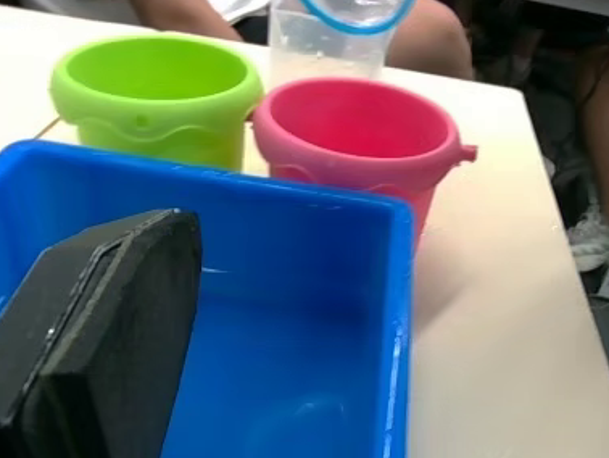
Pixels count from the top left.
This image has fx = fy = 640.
Q1. Looking at this photo, what's the depth of the pink bucket seen at (356,141)?
A1. 37.4 centimeters

Q2. i need the depth for point (400,294)
A2. 24.1 centimeters

Q3. Work out which of point (173,366) and point (300,444) is closer to the camera.
A3. point (173,366)

Q4. how much deeper in the frame is point (414,329) than point (374,236)
A4. 4.5 centimeters

Q5. Depth estimate for point (492,381), please.
A5. 31.0 centimeters

Q6. From the camera, how far is point (45,162)?
A6. 30.4 centimeters

